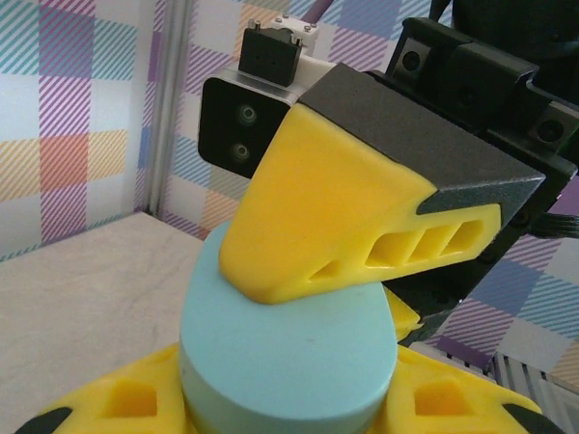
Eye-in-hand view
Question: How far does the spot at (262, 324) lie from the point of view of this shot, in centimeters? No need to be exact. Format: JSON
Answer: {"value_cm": 6}

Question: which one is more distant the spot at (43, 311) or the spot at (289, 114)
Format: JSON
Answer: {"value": "spot at (43, 311)"}

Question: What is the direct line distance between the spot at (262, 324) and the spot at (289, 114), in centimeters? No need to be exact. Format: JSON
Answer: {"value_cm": 4}

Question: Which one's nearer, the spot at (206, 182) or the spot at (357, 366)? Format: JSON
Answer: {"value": "spot at (357, 366)"}

